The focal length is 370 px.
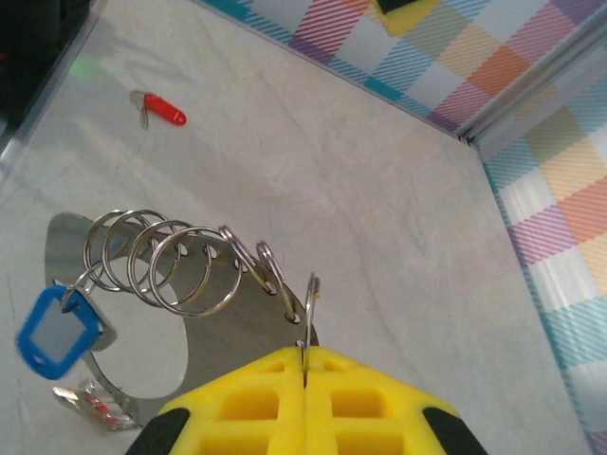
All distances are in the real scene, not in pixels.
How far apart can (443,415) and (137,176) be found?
34.9cm

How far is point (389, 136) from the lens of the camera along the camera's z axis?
0.630 metres

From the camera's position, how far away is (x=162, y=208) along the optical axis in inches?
13.67

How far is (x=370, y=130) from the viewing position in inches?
23.93

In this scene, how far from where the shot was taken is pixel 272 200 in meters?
0.423

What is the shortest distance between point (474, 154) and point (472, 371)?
493 millimetres

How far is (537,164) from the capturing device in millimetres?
704

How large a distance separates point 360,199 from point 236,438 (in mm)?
462

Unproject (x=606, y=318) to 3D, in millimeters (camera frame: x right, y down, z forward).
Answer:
(451, 131, 541)

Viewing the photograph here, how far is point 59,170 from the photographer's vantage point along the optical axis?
0.316 m

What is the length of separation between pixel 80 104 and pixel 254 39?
0.308m

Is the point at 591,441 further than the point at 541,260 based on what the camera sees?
No

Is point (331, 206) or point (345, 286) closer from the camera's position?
point (345, 286)

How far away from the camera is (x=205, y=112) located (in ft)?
1.439

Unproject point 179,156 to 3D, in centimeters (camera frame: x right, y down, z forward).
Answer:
(-12.4, -7.5, 38.8)

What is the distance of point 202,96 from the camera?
45.0 cm

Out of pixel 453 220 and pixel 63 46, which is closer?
pixel 63 46
